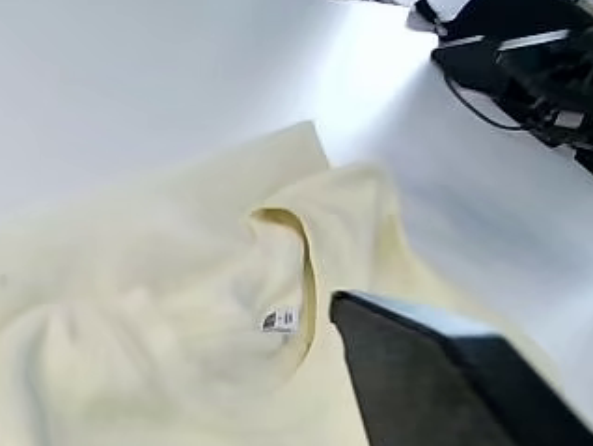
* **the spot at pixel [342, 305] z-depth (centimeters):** 10.1
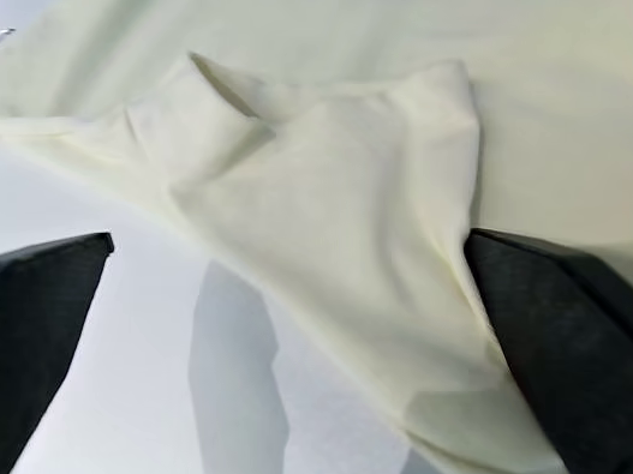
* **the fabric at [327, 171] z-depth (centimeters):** 11.3
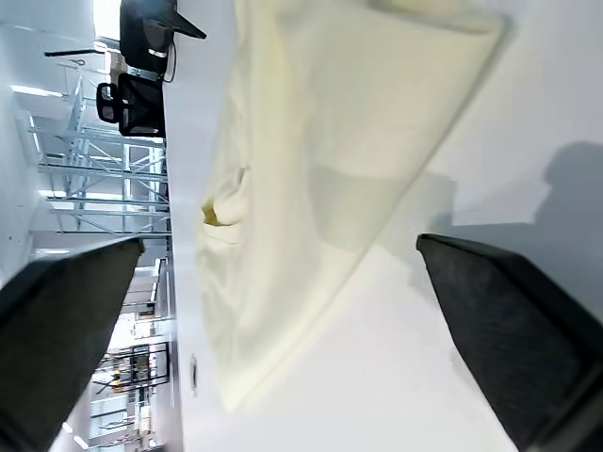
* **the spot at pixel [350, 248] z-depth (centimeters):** 13.7
